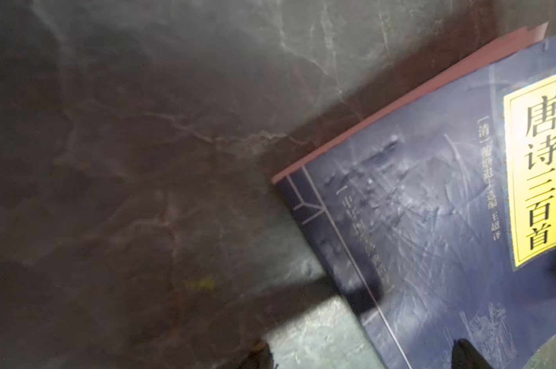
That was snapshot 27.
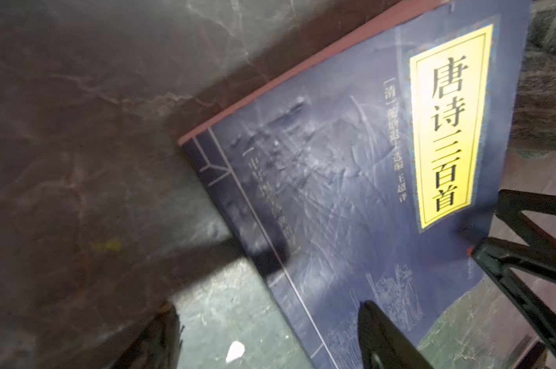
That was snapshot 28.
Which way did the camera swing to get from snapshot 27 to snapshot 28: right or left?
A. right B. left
A
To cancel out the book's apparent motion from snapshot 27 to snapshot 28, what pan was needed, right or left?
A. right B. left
B
